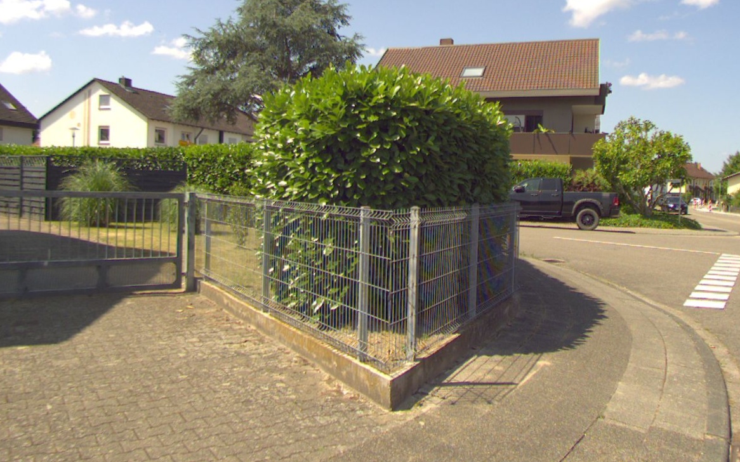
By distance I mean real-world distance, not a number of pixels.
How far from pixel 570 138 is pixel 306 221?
30.8 meters

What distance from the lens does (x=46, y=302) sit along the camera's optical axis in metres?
6.89

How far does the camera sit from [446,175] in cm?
582

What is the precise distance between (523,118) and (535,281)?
28048 mm

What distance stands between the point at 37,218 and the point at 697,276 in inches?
650

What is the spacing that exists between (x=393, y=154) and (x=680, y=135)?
28394 mm

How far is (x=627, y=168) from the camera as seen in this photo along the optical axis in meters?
29.0

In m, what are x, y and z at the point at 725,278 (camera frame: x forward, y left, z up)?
(11.02, -6.13, -0.78)

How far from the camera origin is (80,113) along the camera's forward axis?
51695 millimetres

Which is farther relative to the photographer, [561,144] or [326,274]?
[561,144]

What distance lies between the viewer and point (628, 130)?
3068 cm

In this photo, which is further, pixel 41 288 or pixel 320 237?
pixel 41 288

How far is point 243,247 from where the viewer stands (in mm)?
6608

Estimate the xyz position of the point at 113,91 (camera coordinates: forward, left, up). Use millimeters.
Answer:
(50423, 20918, 10958)

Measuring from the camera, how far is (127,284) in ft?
24.8

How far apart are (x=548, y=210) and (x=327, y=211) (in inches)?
852

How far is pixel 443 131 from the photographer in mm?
5792

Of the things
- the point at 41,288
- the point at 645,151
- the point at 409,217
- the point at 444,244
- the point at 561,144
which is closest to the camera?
the point at 409,217

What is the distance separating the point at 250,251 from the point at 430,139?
85.3 inches

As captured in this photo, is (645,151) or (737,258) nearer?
(737,258)

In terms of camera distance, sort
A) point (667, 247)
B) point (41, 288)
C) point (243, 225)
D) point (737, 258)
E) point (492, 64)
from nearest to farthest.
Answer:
point (243, 225) → point (41, 288) → point (737, 258) → point (667, 247) → point (492, 64)

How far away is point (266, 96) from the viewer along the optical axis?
696 cm

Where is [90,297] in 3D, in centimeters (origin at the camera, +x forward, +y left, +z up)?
(721, 319, -73)
